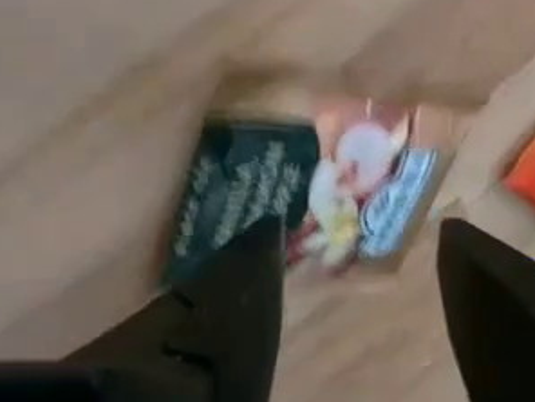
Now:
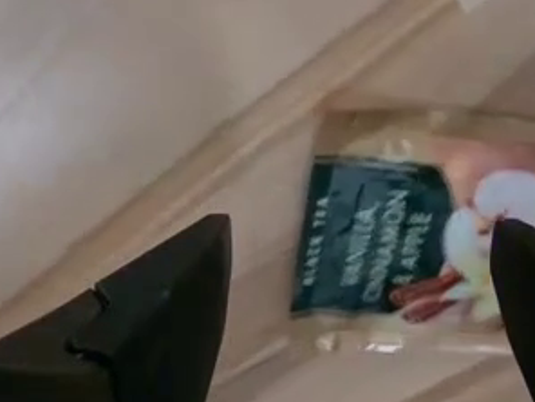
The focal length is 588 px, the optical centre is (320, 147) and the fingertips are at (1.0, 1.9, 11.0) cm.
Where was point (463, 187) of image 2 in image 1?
[328, 141]
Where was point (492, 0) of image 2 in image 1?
out of view
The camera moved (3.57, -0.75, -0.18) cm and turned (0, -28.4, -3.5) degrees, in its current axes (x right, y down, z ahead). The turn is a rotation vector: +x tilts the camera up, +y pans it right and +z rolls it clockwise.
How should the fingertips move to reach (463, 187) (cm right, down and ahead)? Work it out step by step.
Same point in image 1: (328, 141)
Lens distortion: small
Without the rotation = (328, 141) rotated by (0, 28.4, 3.5) degrees = (649, 151)
Parallax in x = 649 - 463 = 186 px
Pixels from centre = 649 - 320 = 329 px
Depth = (focal length * move right - pixels from centre * move ahead) / parallax = (588 * 3.57 - 329 * (-0.18)) / 186 = (2099.16 - (-59.22)) / 186 = 2158.38 / 186 = 11.6 cm
Right of the camera = (x - centre x) * depth / focal length = (463 - 320) * 11.6 / 588 = 2.8 cm
Down from the camera = (y - centre y) * depth / focal length = (187 - 147) * 11.6 / 588 = 0.8 cm
Offset = (right, down, depth) - fingertips = (2.8, 0.8, 11.6) - (1.0, 1.9, 11.0) = (1.8, -1.1, 0.6) cm
Between the fingers? maybe
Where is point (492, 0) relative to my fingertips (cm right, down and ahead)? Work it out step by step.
Same point in image 1: out of view, so can't triangulate
Depth ≈ 9.7 cm
Right of the camera = (x - centre x) * depth / focal length = (492 - 320) * 9.7 / 588 = 2.8 cm
Down from the camera = (y - centre y) * depth / focal length = (0 - 147) * 9.7 / 588 = -2.4 cm
Offset = (right, down, depth) - fingertips = (2.8, -2.4, 9.7) - (1.0, 1.9, 11.0) = (1.8, -4.3, -1.3) cm
Between the fingers? no
